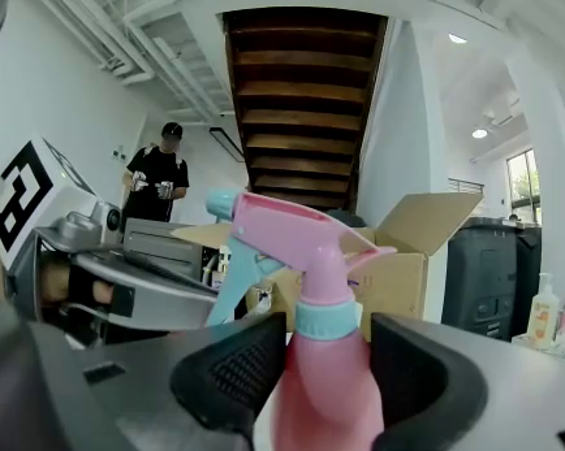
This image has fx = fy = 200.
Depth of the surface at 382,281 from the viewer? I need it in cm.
Approximately 46.3cm.

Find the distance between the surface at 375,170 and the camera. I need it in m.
It's roughly 1.568m from the lens.

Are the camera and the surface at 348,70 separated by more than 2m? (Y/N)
N

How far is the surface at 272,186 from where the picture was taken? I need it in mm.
2340mm.

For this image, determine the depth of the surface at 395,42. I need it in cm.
It's 100.7cm away.

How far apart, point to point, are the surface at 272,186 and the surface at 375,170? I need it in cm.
Close to 121.6cm.

